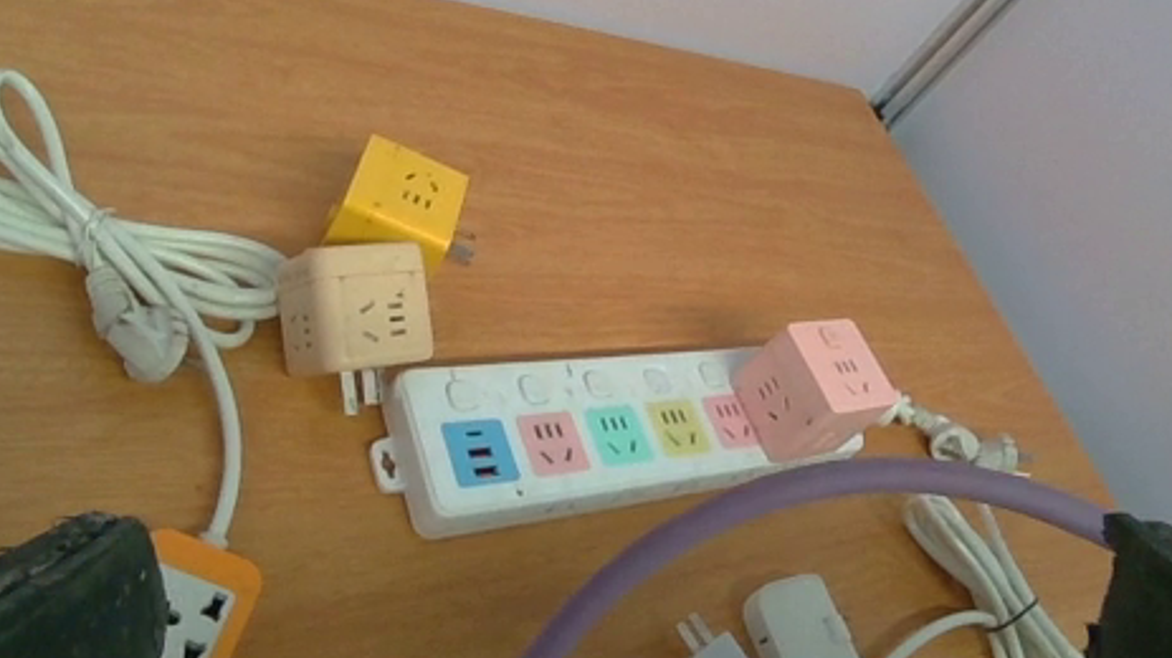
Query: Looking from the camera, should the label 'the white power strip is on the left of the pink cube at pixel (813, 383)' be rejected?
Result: No.
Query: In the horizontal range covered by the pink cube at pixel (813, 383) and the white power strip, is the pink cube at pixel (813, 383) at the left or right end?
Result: Right.
